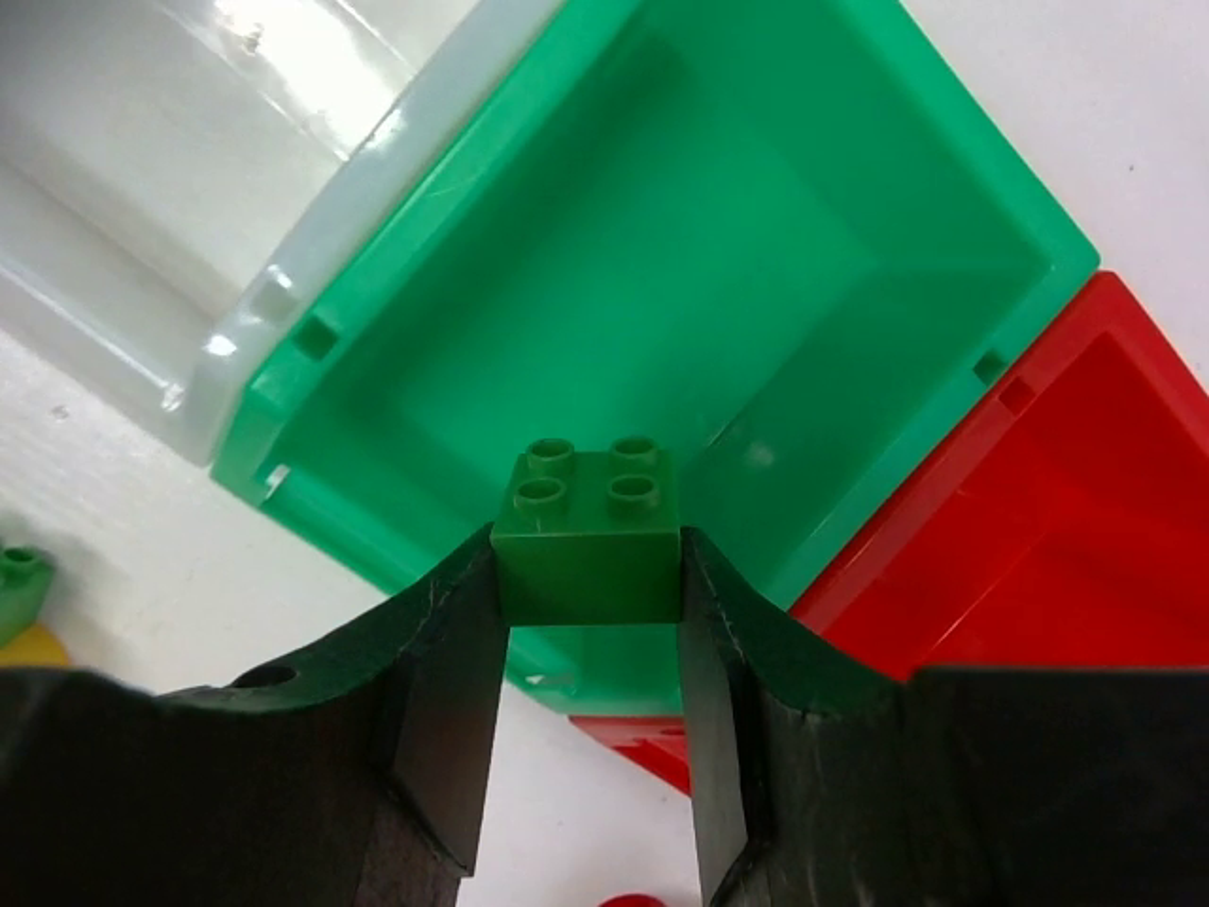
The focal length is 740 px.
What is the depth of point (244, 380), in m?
0.141
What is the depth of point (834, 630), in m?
0.265
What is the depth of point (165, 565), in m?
0.225
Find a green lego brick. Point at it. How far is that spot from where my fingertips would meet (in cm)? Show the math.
Where the fingertips would meet: at (592, 542), depth ≈ 14.9 cm
Green lego brick: at (586, 537), depth ≈ 12.1 cm
Ahead = object depth - fingertip depth = 12.1 - 14.9 = -2.8 cm
Right of the fingertips ≈ 0.0 cm
Down from the fingertips ≈ -0.4 cm
Total distance = √(ahead² + right² + down²) = √((-2.8)² + 0.0² + (-0.4)²) = 2.8 cm
